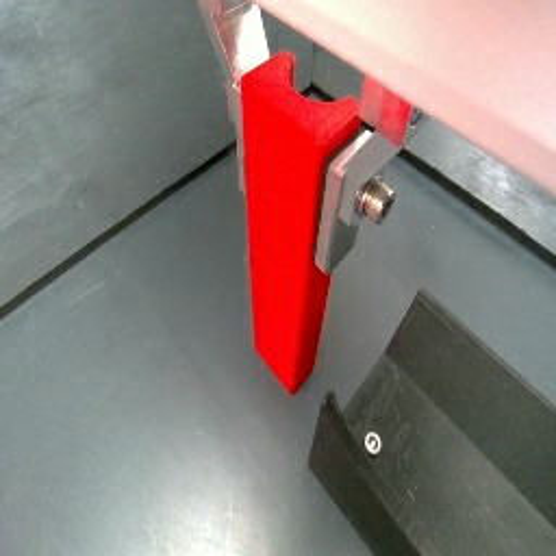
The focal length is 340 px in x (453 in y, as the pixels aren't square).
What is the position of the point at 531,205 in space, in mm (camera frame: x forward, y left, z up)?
(271, -209, 46)

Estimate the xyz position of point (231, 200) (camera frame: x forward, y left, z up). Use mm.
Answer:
(306, 36, 54)

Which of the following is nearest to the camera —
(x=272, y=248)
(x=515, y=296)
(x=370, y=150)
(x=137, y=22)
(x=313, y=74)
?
(x=370, y=150)

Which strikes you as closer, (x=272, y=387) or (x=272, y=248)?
(x=272, y=248)

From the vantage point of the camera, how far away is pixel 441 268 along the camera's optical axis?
27.1 cm

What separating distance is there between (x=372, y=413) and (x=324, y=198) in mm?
134

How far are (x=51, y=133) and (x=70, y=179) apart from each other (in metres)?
0.028

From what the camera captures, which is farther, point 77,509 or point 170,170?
point 170,170

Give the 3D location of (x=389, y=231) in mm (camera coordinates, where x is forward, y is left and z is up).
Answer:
(289, -101, 31)

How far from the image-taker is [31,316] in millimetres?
252

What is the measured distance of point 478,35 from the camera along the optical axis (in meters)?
0.061

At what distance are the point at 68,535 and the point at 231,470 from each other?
93 mm

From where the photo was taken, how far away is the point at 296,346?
0.181 m

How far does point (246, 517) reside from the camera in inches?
7.51

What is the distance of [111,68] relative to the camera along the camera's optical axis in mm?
275

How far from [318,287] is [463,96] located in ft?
0.335

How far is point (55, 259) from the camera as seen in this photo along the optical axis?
0.262 meters

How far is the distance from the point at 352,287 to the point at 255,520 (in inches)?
5.54

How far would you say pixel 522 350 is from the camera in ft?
0.778

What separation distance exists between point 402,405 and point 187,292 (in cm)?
16.3

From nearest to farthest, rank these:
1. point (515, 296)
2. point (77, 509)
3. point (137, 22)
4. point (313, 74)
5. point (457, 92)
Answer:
point (457, 92), point (77, 509), point (515, 296), point (137, 22), point (313, 74)

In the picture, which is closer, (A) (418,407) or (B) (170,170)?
(A) (418,407)

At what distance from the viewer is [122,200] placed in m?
0.285
